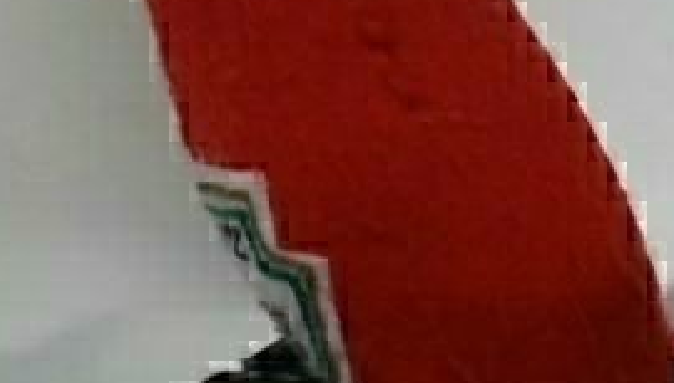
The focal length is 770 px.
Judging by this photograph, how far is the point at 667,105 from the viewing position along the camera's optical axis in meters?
0.23

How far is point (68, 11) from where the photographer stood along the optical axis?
220mm

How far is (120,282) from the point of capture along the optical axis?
222mm

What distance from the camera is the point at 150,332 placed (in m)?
0.22

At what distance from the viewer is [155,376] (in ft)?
0.72

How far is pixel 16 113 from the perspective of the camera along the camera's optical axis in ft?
0.72

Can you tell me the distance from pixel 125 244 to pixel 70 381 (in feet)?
0.14

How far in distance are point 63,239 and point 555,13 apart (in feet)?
0.54

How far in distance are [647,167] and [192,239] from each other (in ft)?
0.45

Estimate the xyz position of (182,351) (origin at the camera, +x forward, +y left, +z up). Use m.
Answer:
(0.220, 0.045, -0.047)

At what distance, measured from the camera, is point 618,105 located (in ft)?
0.77

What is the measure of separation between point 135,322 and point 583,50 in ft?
0.52

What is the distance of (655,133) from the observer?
0.768 feet

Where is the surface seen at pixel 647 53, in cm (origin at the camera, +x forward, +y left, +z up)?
(23.8, -9.4, 4.2)

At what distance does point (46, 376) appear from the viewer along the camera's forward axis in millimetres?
218

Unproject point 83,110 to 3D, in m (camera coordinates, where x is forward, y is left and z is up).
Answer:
(0.221, 0.074, 0.024)
